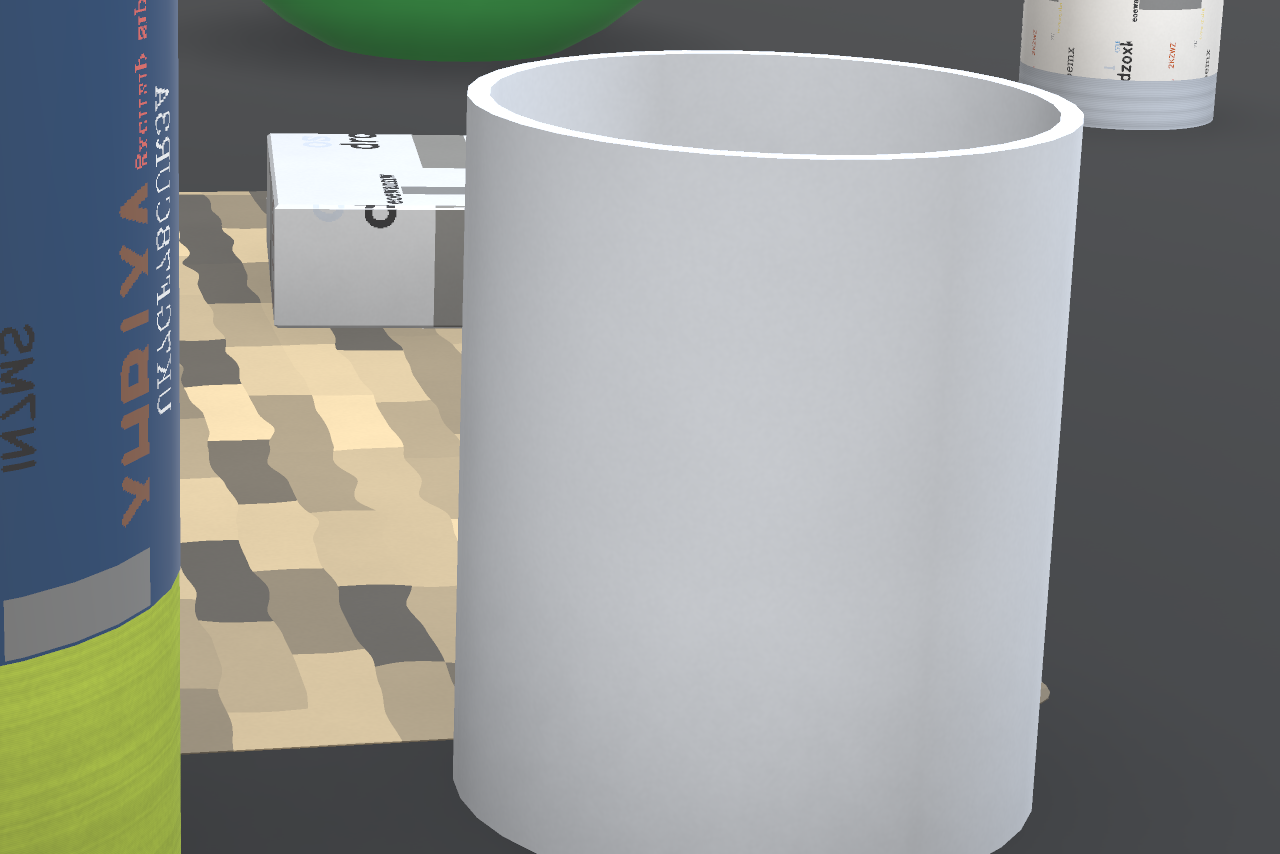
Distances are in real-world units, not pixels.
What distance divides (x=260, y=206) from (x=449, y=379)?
17.2 centimetres

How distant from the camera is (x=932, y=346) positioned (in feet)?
1.272

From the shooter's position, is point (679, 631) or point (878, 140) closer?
point (679, 631)

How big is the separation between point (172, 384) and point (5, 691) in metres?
0.045

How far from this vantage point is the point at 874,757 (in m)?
0.400

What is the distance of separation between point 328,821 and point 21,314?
0.100 metres

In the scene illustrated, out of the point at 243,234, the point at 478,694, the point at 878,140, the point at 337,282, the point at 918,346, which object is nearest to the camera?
the point at 918,346

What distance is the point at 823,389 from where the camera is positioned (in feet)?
1.262

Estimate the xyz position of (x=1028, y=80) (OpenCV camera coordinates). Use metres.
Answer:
(0.119, -0.106, 0.965)

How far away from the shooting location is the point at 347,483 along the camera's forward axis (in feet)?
1.868

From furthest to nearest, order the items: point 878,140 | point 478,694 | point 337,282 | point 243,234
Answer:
point 243,234 → point 337,282 → point 878,140 → point 478,694

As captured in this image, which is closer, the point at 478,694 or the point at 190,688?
the point at 478,694

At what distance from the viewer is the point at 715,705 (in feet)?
1.299

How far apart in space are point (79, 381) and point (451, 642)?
5.53 inches

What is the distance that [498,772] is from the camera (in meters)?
0.417

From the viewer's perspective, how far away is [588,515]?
1.298 feet

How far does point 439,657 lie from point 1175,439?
0.638ft

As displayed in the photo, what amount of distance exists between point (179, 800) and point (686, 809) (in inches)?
2.56

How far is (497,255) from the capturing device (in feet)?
1.315

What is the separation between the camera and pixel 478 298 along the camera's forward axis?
40.8 cm

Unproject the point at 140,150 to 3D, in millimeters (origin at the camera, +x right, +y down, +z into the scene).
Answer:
(-58, -32, 364)

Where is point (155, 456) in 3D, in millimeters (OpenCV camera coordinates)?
(-58, 4, 378)

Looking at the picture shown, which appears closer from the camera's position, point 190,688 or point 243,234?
point 190,688
